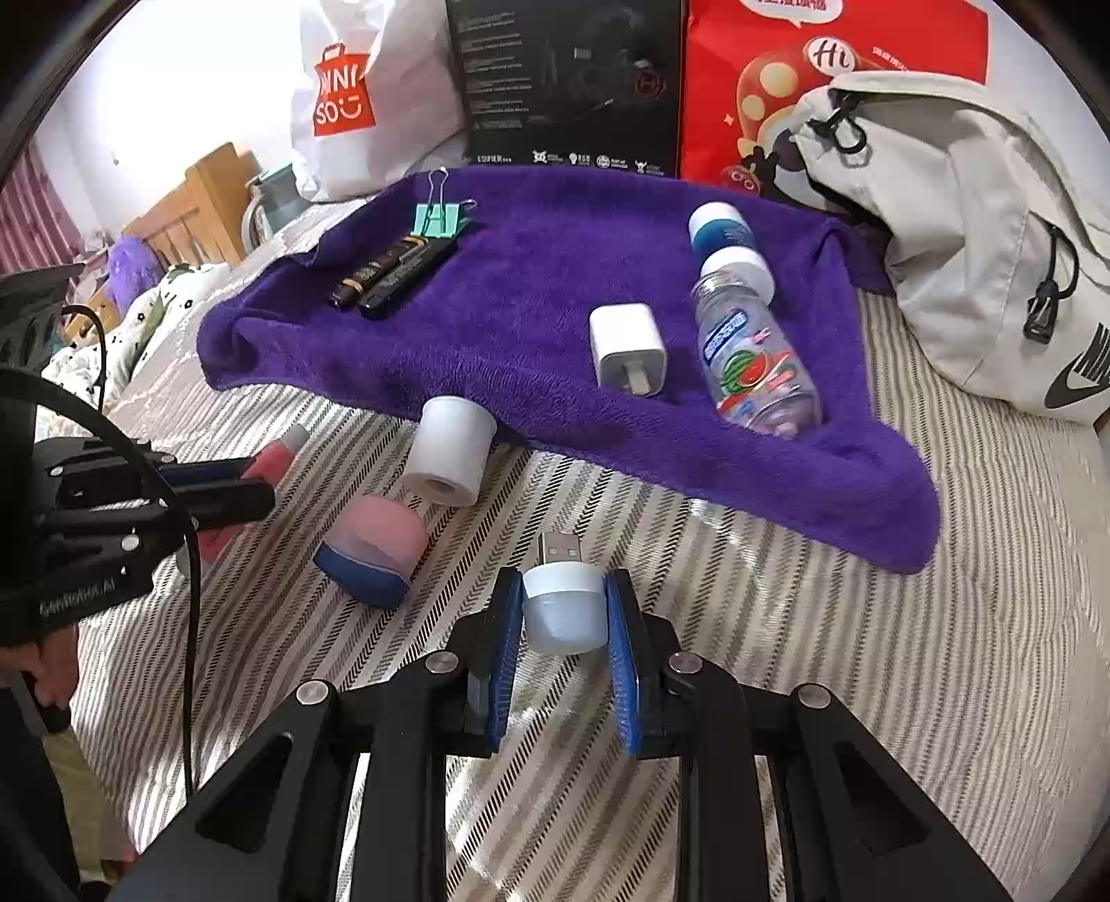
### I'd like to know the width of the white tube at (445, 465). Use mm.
About 27 millimetres.

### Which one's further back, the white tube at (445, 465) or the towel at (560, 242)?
The towel.

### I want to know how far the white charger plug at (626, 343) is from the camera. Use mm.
About 152 millimetres.

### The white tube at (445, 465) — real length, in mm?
About 39 millimetres.

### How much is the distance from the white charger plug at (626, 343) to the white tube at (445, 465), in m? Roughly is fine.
About 0.08 metres.

